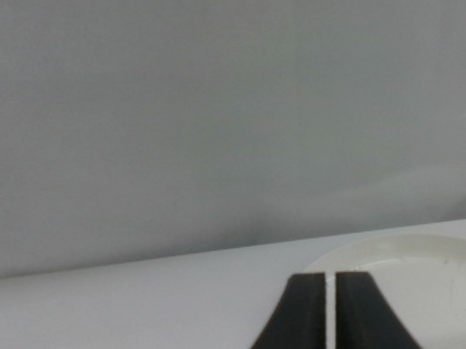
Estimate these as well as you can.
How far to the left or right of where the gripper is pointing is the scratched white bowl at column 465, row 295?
11.4 centimetres to the right, roughly.
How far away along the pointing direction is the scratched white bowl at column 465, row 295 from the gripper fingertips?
32.3 centimetres along the approach axis.
